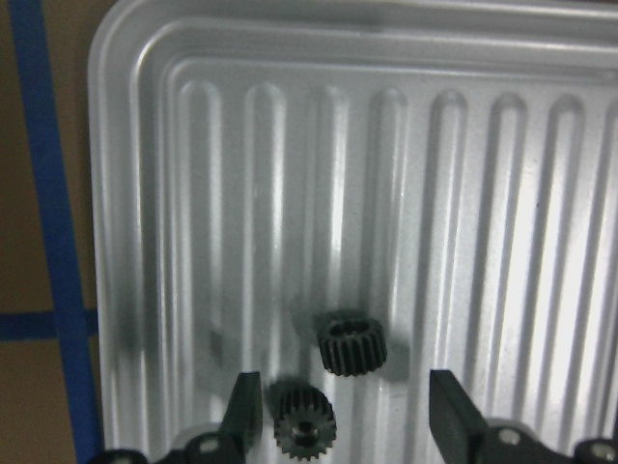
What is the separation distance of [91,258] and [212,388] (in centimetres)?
6.3

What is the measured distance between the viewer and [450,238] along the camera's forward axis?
161mm

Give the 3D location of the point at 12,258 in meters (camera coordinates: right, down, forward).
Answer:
(-0.102, 0.009, 0.152)

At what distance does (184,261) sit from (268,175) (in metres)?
0.042

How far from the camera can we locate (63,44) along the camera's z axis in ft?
0.467

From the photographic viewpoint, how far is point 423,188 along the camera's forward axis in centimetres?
15.7

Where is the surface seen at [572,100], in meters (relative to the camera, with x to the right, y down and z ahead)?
(0.091, -0.046, 0.155)

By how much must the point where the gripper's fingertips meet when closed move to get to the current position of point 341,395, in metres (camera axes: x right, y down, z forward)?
(0.000, 0.004, 0.008)

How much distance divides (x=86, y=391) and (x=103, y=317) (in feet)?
0.102

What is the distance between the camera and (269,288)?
15.9 centimetres

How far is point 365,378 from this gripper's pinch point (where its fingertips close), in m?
0.012

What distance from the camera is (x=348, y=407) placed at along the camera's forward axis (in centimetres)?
16.9

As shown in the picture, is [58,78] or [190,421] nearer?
[58,78]

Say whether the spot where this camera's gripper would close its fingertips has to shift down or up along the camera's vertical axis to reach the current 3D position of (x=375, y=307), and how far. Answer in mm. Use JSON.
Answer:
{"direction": "up", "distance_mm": 30}

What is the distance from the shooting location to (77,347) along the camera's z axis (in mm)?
159

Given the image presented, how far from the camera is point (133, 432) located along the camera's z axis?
163 mm

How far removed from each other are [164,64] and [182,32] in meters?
0.011

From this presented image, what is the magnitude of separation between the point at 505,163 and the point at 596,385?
9.6cm

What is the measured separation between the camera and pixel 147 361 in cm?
16.0

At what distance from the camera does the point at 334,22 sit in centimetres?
14.5

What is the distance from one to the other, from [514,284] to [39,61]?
7.06 inches

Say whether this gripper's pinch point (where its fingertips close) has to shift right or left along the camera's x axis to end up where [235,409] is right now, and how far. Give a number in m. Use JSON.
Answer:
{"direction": "left", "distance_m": 0.033}

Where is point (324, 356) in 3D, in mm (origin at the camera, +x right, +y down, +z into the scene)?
(5, 41, 149)
